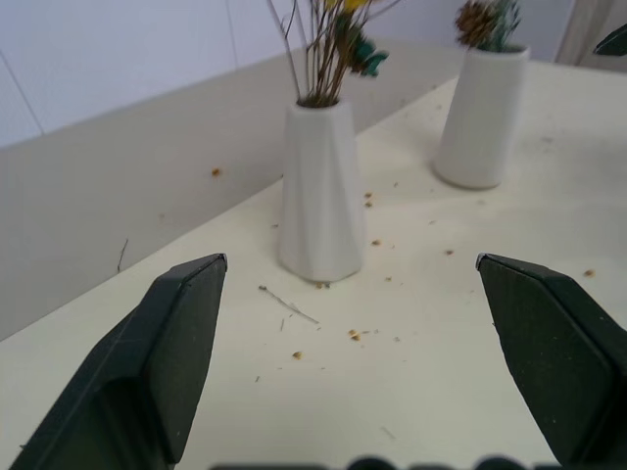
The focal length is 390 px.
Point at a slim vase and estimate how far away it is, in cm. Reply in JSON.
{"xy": [323, 227], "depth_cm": 29.3}
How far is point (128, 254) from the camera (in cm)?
36.4
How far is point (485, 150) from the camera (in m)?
0.393
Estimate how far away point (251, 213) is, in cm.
40.2
